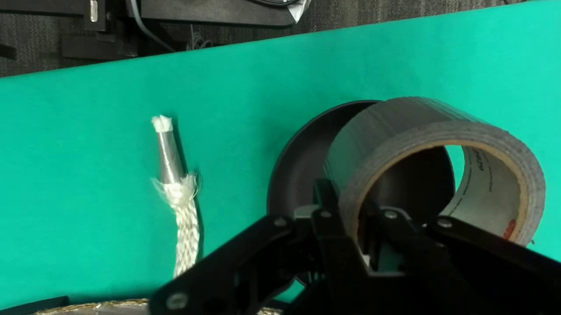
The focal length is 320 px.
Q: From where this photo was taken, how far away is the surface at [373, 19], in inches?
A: 47.5
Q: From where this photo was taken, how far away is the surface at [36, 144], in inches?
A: 11.3
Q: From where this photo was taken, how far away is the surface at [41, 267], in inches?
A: 11.8
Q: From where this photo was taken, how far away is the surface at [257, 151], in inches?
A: 12.6
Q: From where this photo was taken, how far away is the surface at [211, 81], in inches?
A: 12.1
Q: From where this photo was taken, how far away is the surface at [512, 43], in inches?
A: 13.6
